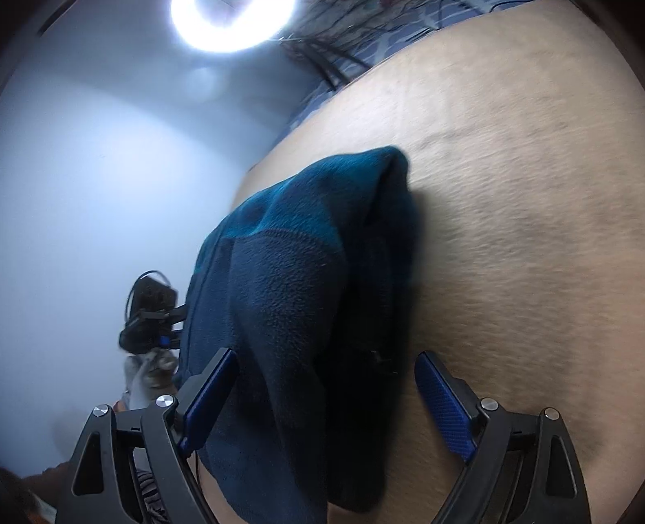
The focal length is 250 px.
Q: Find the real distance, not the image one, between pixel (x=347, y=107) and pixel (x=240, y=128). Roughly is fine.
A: Around 48 cm.
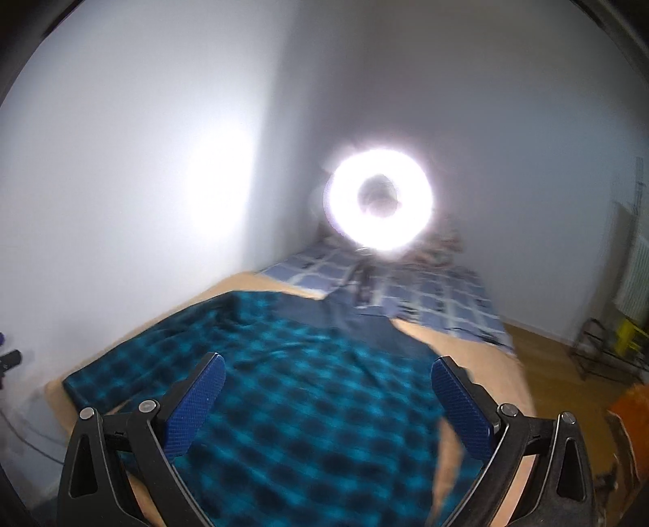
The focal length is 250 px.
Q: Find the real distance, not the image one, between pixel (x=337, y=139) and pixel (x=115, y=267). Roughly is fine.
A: Around 127 cm.
